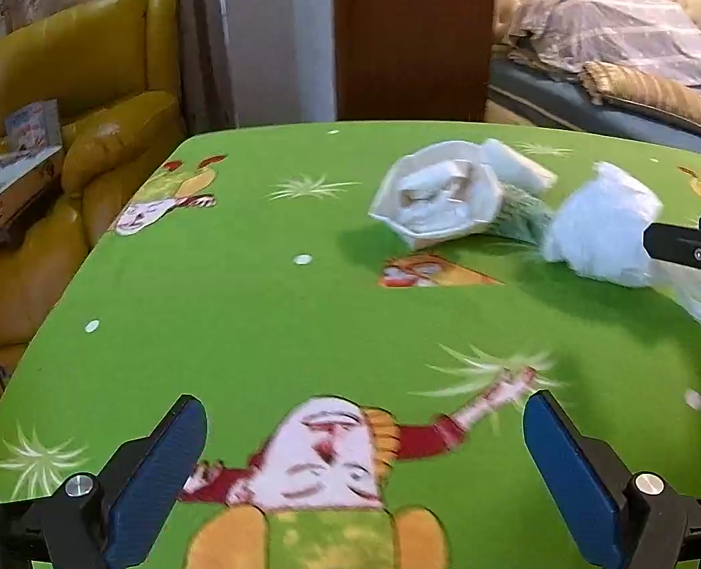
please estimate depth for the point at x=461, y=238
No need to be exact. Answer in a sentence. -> The image puts the point at x=461, y=238 at a depth of 274 millimetres.
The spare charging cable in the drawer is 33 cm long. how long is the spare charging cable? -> 33 cm
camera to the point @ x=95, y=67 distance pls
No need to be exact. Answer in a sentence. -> The range from the camera to the point @ x=95, y=67 is 1026 millimetres.
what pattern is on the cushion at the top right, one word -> Striped
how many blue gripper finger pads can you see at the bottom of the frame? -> Two pads
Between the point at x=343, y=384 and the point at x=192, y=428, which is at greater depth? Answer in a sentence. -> Between the point at x=343, y=384 and the point at x=192, y=428, the object deeper in the scene is the point at x=343, y=384.
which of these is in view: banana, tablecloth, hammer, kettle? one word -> Tablecloth
